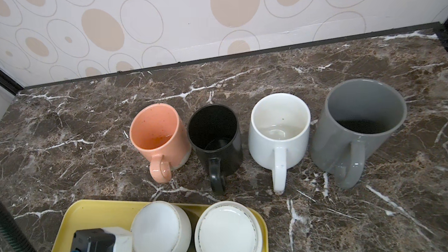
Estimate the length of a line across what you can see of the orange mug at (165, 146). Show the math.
True size ≈ 11.7 cm
Endpoints: (143, 109), (178, 168)
Apparent size = √((178 - 143)² + (168 - 109)²) = 69 px
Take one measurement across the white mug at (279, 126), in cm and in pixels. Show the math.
True size ≈ 13.1 cm
Endpoints: (273, 185), (283, 93)
Apparent size = √((283 - 273)² + (185 - 93)²) = 93 px
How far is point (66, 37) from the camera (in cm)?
55.4
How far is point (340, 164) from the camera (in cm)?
29.0
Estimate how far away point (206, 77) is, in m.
0.494
